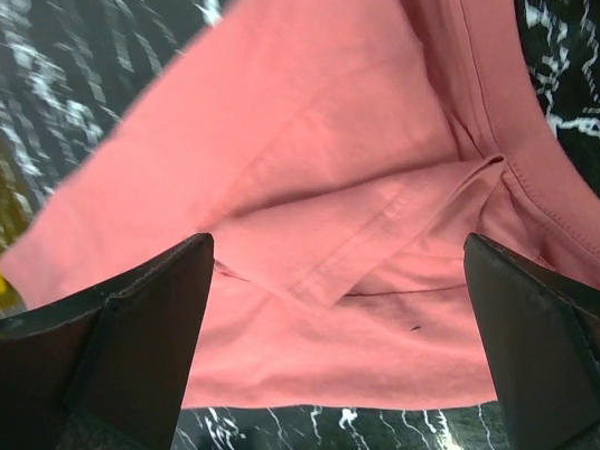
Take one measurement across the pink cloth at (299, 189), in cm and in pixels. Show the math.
True size ≈ 26.0 cm
Edge pixels: (216, 27), (412, 408)
Size in pixels = √((412 − 216)² + (408 − 27)²) = 428 px
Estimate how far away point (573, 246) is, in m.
0.19
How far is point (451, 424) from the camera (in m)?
0.26
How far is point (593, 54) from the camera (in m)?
0.17
